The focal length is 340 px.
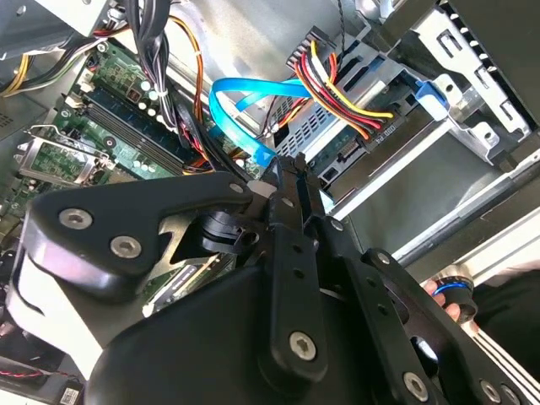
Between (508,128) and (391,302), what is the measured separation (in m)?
0.122

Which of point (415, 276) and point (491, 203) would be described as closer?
point (491, 203)

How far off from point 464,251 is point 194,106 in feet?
0.699

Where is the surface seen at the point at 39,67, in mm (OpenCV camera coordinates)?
(-195, -114, 281)

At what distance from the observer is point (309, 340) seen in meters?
0.065

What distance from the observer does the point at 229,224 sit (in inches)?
4.18

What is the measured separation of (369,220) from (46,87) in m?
0.305

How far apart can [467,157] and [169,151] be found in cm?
23.1

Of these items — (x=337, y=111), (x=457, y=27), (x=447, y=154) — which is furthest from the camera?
(x=447, y=154)

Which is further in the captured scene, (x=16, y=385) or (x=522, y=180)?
(x=16, y=385)

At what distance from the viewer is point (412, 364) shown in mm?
71

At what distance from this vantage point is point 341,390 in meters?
0.065

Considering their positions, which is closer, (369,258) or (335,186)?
(369,258)

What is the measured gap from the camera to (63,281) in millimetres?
64

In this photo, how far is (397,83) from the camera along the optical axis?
17.5cm

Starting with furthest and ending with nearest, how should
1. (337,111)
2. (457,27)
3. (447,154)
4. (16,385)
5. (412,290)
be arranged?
(16,385), (447,154), (337,111), (457,27), (412,290)

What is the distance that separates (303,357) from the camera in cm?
6.1

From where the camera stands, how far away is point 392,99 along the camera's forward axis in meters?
0.169

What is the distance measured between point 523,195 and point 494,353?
61.5cm

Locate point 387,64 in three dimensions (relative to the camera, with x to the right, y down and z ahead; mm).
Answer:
(63, -73, 177)

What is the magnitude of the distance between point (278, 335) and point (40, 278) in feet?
0.156

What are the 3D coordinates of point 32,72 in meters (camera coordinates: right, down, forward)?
(-0.200, -0.110, 0.281)

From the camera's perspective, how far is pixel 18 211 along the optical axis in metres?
0.359
